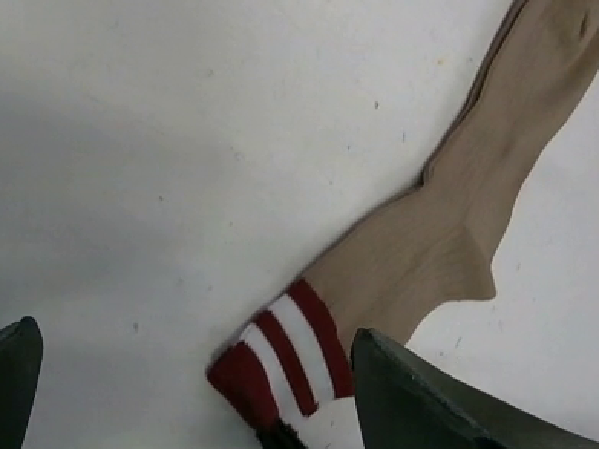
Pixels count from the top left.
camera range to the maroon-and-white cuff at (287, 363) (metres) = 0.276
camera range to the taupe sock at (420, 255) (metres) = 0.311
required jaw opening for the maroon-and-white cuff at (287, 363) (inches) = 2.4
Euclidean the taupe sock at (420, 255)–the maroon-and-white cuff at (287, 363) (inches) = 3.8
